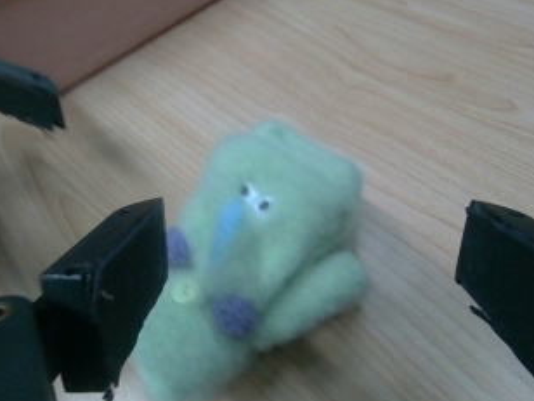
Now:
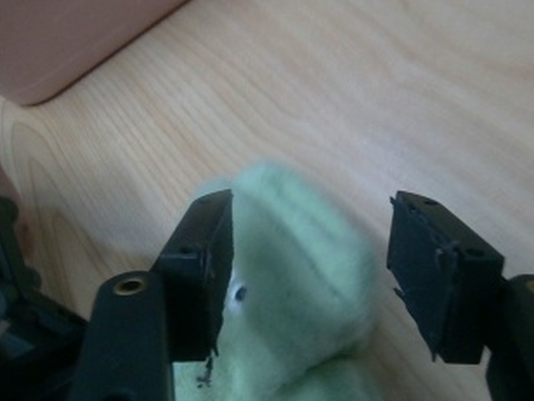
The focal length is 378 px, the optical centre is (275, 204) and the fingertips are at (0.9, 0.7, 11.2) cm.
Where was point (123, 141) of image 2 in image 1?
[123, 135]
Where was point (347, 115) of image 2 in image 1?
[315, 108]
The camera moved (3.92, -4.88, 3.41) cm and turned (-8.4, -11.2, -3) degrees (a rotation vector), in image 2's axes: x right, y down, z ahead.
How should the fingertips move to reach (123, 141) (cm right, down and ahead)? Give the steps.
In image 1: (123, 135)
Lens distortion: small
Without the rotation = (123, 135) rotated by (8.4, 11.2, 3) degrees = (205, 75)
Shift in x = 205 - 123 = 82 px
Pixels from centre = 205 - 275 = -70 px
Depth = (focal length * move right - pixels from centre * move ahead) / shift = (378 * 3.92 - (-70) * 3.41) / 82 = (1481.76 - (-238.7)) / 82 = 1720.46 / 82 = 21.0 cm
Right of the camera = (x - centre x) * depth / focal length = (123 - 275) * 21.0 / 378 = -8.4 cm
Down from the camera = (y - centre y) * depth / focal length = (141 - 204) * 21.0 / 378 = -3.5 cm
From the fingertips = (right, down, depth) - fingertips = (-8.4, -3.5, 21.0) - (0.9, 0.7, 11.2) = (-9.3, -4.2, 9.8) cm
Would the fingertips close on that exact spot? no
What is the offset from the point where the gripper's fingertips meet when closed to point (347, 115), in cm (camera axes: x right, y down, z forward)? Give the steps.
In image 1: (315, 108)
Lens distortion: small
Without the rotation = (315, 108) rotated by (8.4, 11.2, 3) degrees = (404, 45)
Shift in y = 45 - 115 = -70 px
Pixels from centre = 45 - 204 = -159 px
Depth = (focal length * move down - pixels from centre * move ahead) / shift = (378 * (-4.88) - (-159) * 3.41) / (-70) = (-1844.64 - (-542.19)) / (-70) = -1302.45 / (-70) = 18.6 cm
Right of the camera = (x - centre x) * depth / focal length = (347 - 275) * 18.6 / 378 = 3.5 cm
Down from the camera = (y - centre y) * depth / focal length = (115 - 204) * 18.6 / 378 = -4.4 cm
From the fingertips = (right, down, depth) - fingertips = (3.5, -4.4, 18.6) - (0.9, 0.7, 11.2) = (2.6, -5.1, 7.4) cm
Would the fingertips close on that exact spot? no
